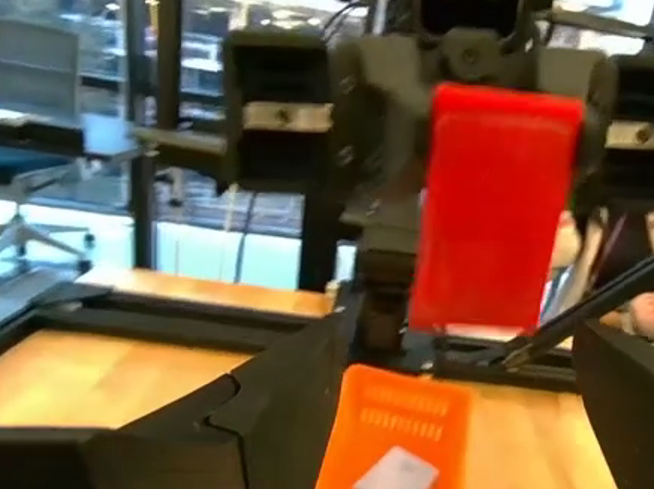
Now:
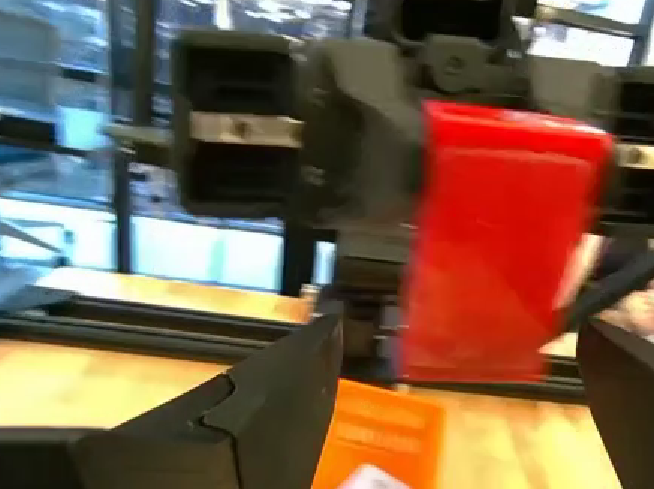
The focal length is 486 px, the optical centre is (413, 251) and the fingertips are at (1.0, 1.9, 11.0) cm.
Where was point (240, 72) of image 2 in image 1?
[282, 67]
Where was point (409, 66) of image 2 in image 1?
[429, 58]
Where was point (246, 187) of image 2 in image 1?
[288, 167]
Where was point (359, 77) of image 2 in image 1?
[384, 68]
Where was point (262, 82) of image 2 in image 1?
[300, 75]
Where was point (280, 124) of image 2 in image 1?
[315, 112]
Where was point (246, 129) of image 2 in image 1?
[286, 116]
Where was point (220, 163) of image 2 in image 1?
[266, 147]
